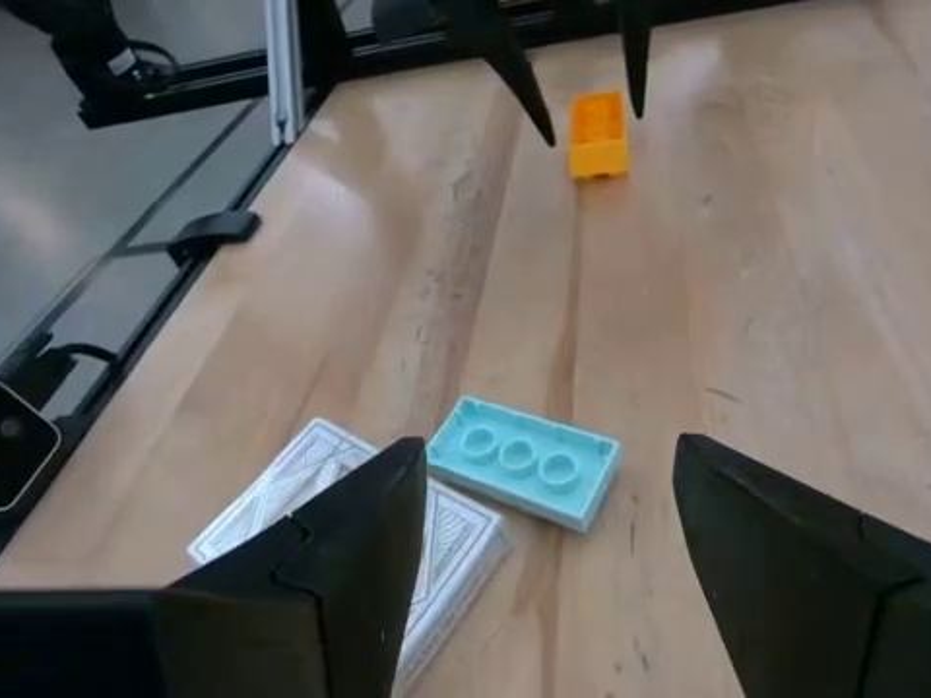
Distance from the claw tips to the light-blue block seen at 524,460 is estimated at 11.3 centimeters.
